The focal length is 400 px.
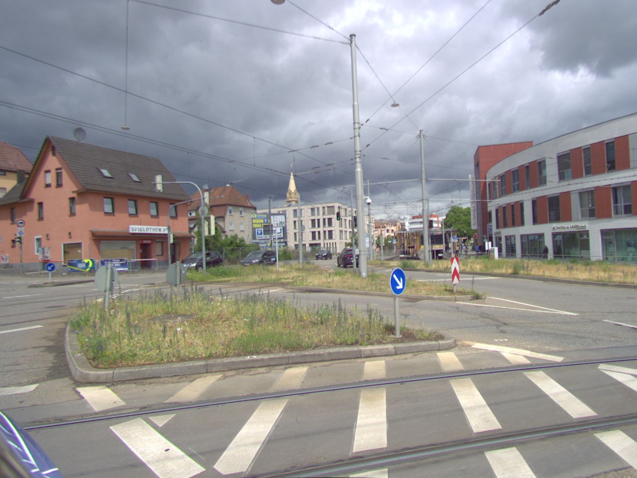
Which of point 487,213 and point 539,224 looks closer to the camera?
point 539,224

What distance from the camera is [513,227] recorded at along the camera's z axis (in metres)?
47.8

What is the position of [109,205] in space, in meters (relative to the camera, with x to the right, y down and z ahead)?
(-18.26, -2.83, 35.45)

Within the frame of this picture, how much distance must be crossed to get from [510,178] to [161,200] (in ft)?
131

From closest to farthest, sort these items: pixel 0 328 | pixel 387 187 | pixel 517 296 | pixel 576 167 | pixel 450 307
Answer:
1. pixel 0 328
2. pixel 450 307
3. pixel 517 296
4. pixel 387 187
5. pixel 576 167

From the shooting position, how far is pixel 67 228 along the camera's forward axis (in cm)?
3303

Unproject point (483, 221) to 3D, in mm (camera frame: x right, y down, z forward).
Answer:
(25019, -2521, 58965)

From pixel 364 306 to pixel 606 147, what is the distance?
36.4 m

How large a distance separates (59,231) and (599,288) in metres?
37.0

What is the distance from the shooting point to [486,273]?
2072 centimetres

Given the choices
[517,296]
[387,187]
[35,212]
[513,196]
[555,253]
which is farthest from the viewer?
[513,196]

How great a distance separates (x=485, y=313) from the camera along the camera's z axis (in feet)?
29.6

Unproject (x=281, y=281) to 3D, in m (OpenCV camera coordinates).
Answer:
(-1.86, 2.10, 20.18)

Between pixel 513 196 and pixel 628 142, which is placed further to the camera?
pixel 513 196

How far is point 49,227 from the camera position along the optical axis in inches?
1347

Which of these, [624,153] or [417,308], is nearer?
[417,308]

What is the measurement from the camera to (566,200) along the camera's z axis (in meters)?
38.8

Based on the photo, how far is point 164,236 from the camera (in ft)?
121

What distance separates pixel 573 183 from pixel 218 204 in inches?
2409

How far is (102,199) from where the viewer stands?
3260 centimetres

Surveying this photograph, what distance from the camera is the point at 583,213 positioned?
122 ft

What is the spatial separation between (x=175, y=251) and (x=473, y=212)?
4723cm

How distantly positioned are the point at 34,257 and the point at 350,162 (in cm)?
3156
